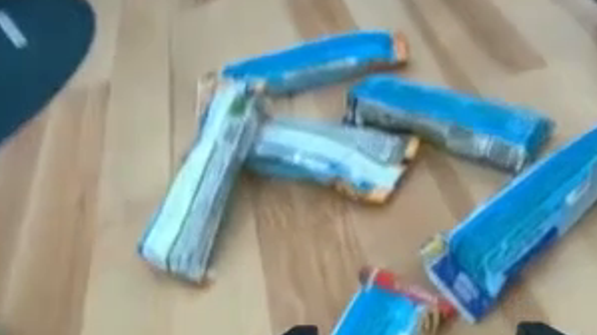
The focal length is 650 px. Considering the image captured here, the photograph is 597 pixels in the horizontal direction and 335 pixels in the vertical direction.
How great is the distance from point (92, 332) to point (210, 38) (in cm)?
26.2

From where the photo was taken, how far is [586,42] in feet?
1.20

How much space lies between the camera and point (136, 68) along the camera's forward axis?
491 millimetres

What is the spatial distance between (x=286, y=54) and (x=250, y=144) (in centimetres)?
8.6

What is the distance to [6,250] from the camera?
0.36 metres

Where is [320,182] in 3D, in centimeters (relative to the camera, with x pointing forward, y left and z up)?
(32.7, -1.2, -0.8)

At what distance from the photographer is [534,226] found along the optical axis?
0.817ft

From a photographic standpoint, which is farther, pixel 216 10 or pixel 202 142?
pixel 216 10

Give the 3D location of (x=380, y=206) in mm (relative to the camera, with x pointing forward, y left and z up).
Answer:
(308, -40, -19)

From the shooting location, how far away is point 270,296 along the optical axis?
0.929 ft

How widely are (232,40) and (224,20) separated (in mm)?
38

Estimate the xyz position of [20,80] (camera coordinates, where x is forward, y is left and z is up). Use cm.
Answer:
(52.4, 20.9, 6.4)

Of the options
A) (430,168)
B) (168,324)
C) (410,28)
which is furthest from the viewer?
(410,28)

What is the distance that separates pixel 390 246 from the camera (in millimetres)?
286

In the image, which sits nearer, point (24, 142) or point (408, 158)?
point (408, 158)

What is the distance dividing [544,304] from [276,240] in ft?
0.42

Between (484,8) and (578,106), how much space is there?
0.12 m

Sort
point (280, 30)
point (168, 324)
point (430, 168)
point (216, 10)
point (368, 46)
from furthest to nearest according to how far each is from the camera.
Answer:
1. point (216, 10)
2. point (280, 30)
3. point (368, 46)
4. point (430, 168)
5. point (168, 324)

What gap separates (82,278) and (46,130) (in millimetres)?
163

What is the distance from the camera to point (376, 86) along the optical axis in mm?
351

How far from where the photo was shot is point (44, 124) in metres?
0.46

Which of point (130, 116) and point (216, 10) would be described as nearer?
point (130, 116)

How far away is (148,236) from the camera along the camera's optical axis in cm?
31.5
